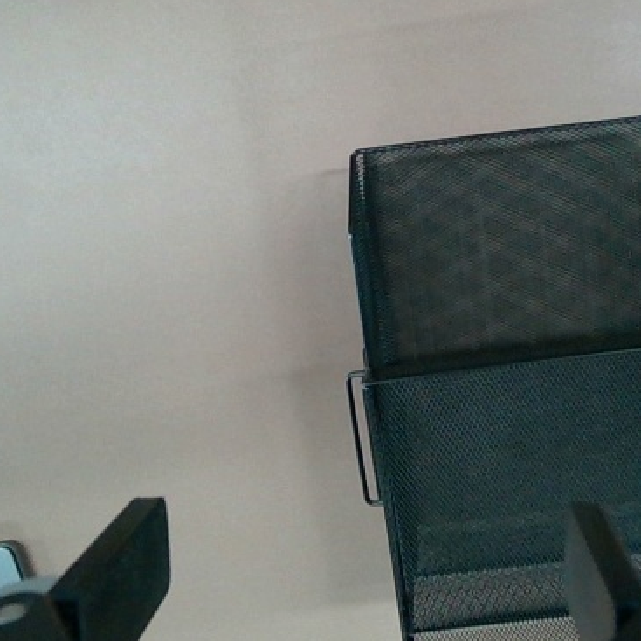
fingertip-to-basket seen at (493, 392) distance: 15.7 in
